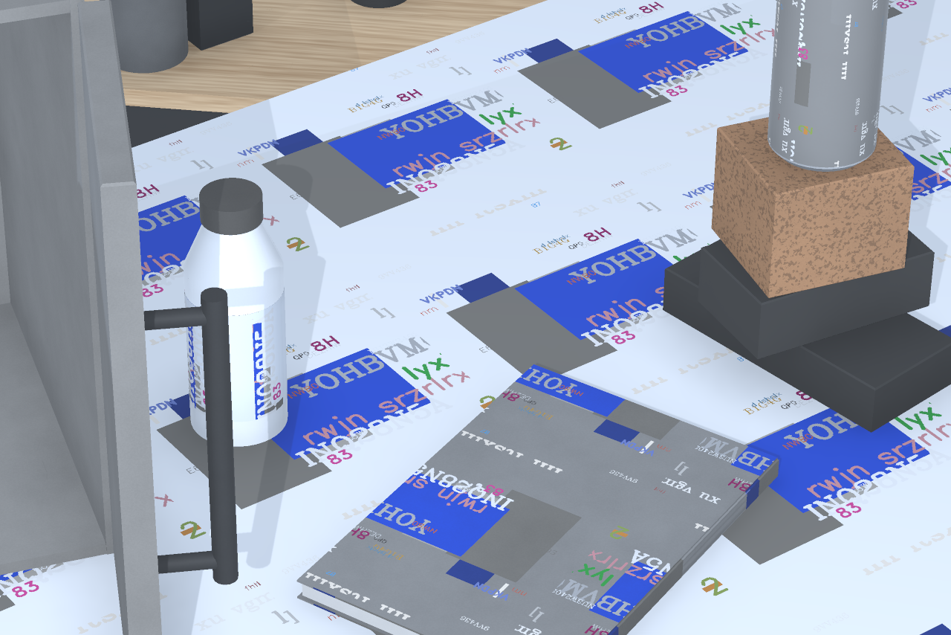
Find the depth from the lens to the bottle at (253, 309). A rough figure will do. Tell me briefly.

About 5 feet from the camera.

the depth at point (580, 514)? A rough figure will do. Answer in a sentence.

It's 5 feet away.

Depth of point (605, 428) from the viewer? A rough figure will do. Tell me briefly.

About 5 feet.

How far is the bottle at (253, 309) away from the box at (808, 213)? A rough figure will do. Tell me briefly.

Roughly 1 foot in a straight line.

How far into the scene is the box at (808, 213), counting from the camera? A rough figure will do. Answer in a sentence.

The depth is 5 feet.

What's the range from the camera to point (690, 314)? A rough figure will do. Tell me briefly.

Around 6 feet.

